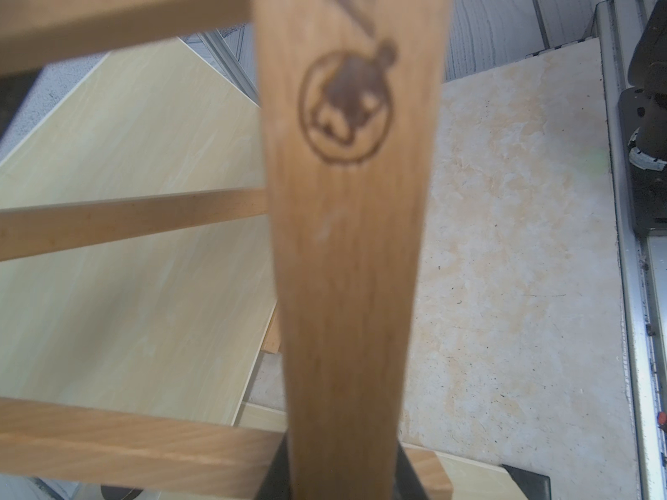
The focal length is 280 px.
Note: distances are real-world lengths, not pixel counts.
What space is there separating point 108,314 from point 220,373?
129 millimetres

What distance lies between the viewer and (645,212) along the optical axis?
0.283 meters

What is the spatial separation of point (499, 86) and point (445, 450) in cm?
50.8

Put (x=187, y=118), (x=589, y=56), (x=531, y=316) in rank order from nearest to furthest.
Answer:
(x=531, y=316) → (x=187, y=118) → (x=589, y=56)

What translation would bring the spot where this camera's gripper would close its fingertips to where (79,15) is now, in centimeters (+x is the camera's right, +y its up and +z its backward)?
(-4.2, 9.2, 4.4)

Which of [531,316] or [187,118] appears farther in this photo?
[187,118]

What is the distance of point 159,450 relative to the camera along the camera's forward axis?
8.5cm

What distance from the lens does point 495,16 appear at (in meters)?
0.537

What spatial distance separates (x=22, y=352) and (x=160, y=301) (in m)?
0.104

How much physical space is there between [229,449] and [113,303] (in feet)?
0.842

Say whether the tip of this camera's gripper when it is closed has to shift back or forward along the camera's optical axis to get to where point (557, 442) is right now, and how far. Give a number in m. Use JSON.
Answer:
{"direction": "forward", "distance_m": 0.134}

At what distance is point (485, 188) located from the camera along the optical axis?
15.17 inches

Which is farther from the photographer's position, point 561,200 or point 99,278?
point 561,200

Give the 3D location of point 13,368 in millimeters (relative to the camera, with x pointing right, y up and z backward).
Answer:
(-254, -88, -216)

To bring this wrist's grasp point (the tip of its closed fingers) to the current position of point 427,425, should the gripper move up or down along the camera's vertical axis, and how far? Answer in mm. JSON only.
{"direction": "down", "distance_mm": 108}

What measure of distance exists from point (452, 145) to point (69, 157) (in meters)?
0.486

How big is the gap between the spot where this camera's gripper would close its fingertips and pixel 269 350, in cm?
30.7

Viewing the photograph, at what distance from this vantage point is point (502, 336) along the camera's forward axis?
284mm

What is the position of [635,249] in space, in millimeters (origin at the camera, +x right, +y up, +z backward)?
(297, 1, -277)

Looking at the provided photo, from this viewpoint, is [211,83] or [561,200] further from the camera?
[211,83]

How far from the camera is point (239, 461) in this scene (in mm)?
85

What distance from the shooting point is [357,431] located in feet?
0.156

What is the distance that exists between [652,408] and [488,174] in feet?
0.924

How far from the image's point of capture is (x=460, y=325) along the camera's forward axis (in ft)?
1.009

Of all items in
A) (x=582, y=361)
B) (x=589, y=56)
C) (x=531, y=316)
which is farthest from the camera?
(x=589, y=56)

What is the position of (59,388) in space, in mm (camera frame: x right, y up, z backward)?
(-232, -110, -229)

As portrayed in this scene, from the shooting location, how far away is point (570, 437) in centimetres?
22.5
